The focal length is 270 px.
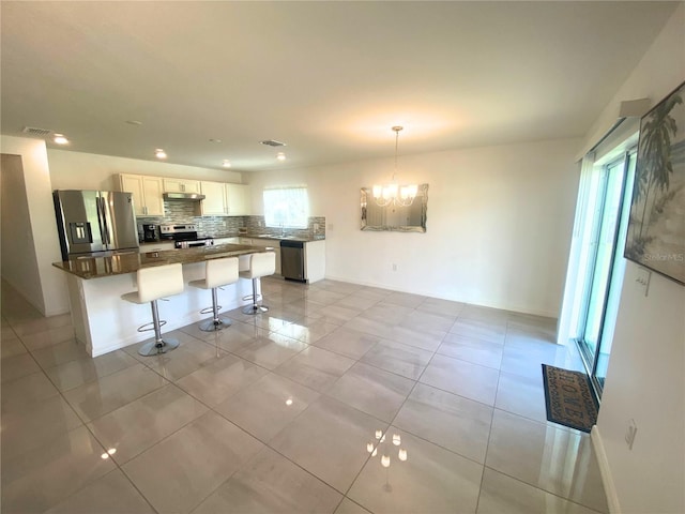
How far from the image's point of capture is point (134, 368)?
2.65 m

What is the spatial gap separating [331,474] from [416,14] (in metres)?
2.56

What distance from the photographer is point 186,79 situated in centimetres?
204

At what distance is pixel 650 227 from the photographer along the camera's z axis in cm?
133

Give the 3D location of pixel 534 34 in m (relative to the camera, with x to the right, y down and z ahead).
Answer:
(1.07, -1.24, 1.51)

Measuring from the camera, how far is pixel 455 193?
14.6ft

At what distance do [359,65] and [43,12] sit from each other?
168cm

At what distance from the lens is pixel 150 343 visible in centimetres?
315

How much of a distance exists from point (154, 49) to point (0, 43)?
844mm

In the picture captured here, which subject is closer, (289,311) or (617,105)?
(617,105)

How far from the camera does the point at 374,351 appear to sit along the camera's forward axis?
3018 millimetres

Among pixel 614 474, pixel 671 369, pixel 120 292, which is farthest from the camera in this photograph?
pixel 120 292

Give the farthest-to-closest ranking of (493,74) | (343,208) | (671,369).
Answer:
(343,208) → (493,74) → (671,369)

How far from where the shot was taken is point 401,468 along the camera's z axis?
1667mm

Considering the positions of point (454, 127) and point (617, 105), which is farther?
point (454, 127)

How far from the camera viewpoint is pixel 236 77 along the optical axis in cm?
201

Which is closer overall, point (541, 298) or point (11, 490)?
point (11, 490)

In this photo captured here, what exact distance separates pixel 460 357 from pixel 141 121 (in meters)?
4.32

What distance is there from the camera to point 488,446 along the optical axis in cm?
183

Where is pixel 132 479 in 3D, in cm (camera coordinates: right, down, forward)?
(-123, 129, 158)

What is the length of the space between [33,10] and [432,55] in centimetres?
213

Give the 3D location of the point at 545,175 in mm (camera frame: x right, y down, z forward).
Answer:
(2841, -1147, 3795)

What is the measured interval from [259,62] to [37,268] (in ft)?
15.0
